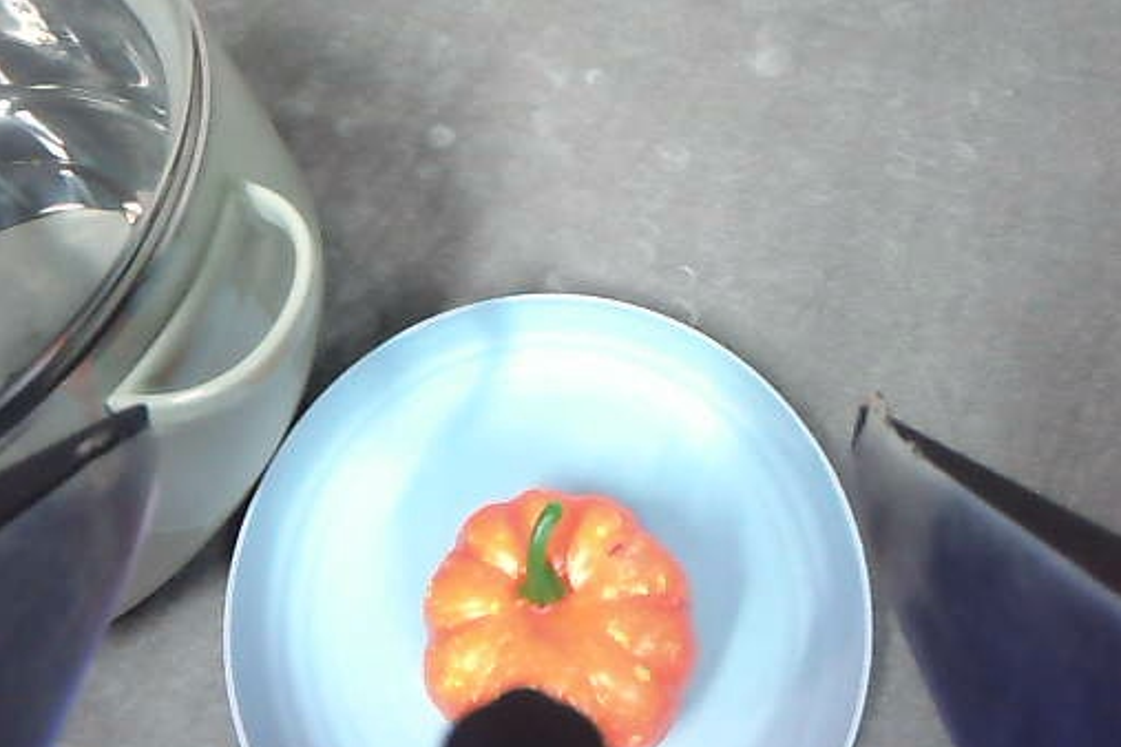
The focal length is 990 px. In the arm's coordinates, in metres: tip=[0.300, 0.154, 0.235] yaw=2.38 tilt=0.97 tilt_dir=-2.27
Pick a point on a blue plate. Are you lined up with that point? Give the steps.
Blue plate: pixel (498, 398)
Spot straight below the gripper: (551, 679)
Gap right in the picture ≈ -0.019 m
Gap up in the picture ≈ 0.104 m
Picture right, in the arm's axes = (cos(yaw), sin(yaw)) = (cos(2.38), sin(2.38)) = (-0.724, 0.690)
Picture up, in the arm's axes = (-sin(yaw), cos(yaw)) = (-0.690, -0.724)
Move = gap right × picture right + gap up × picture up = -0.019 × (-0.724, 0.690) + 0.104 × (-0.690, -0.724) = (-0.058, -0.088) m
New position = tip + move = (0.300, 0.154) + (-0.058, -0.088) = (0.242, 0.066) m
Length of the move = √((-0.058)² + (-0.088)²) = 0.105 m
Lined up (within 0.02 m)? 0.105 ≥ 0.02, so no
